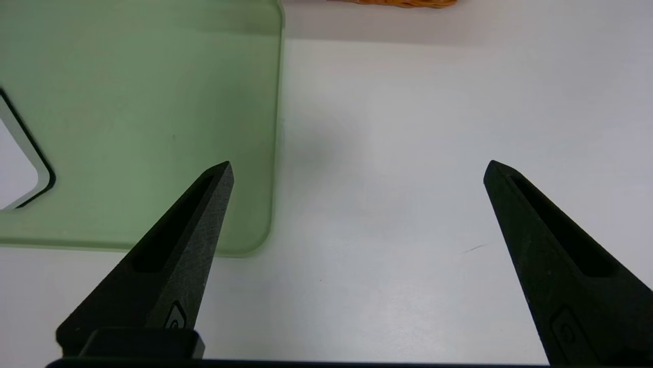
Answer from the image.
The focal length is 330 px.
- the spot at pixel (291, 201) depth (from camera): 33.0 centimetres.
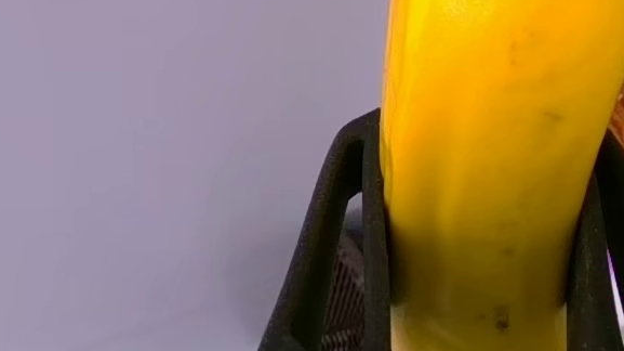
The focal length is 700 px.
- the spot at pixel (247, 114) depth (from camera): 35.0 centimetres.
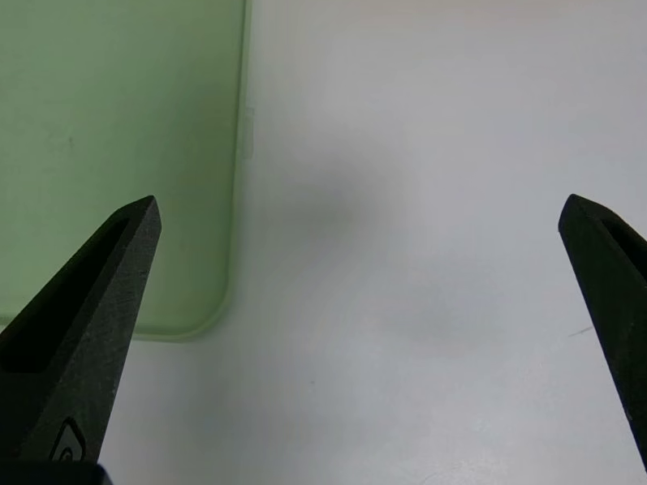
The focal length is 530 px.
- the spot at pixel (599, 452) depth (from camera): 28.8 centimetres.
